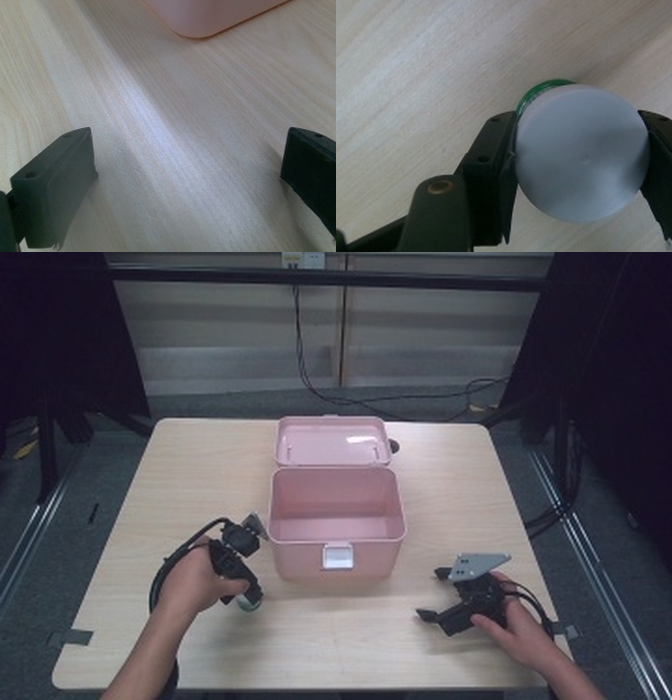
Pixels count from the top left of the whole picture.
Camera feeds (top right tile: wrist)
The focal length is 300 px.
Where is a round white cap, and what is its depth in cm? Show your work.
Location: (580, 157)
Edge pixels: (582, 84), (582, 222)
Apparent size = 222 − 84 = 138 px
True size ≈ 4.1 cm
Depth = focal length × true size ÷ apparent size = 300 × 4.1 ÷ 138 = 8.9 cm
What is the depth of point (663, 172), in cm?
8.2
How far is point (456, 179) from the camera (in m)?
0.07
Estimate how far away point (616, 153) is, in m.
0.09
